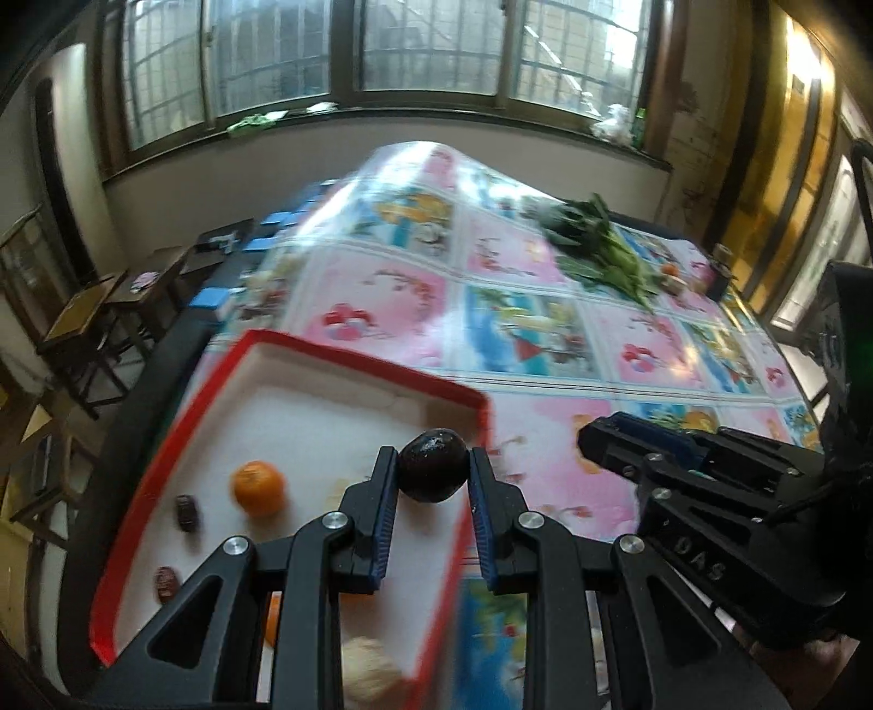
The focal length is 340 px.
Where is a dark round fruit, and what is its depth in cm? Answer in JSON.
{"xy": [432, 465], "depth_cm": 10.9}
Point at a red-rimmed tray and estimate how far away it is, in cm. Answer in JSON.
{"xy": [377, 367], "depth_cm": 24.2}
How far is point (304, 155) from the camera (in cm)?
104.4
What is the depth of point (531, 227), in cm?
46.6
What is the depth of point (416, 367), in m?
0.28
